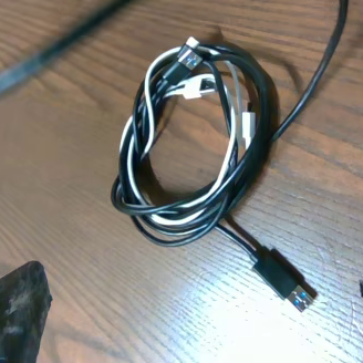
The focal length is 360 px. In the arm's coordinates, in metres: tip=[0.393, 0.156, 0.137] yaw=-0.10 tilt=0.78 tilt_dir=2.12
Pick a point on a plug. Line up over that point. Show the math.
Plug: pixel (286, 280)
Where the gripper would land: (319, 255)
Gap right in the picture ≈ -0.021 m
Gap up in the picture ≈ -0.016 m
Picture right, in the arm's axes = (cos(yaw), sin(yaw)) = (cos(-0.10), sin(-0.10)) = (0.995, -0.100)
Picture up, in the arm's axes = (-sin(yaw), cos(yaw)) = (0.100, 0.995)
Move = gap right * picture right + gap up * picture up = -0.021 * (0.995, -0.100) + (-0.016) * (0.100, 0.995) = (-0.022, -0.014) m
Goal = tip + move = (0.393, 0.156) + (-0.022, -0.014) = (0.371, 0.142) m
Length of the move = sqrt((-0.022)^2 + (-0.014)^2) = 0.026 m
Lined up already (within 0.02 m)? 0.026 >= 0.02, so no
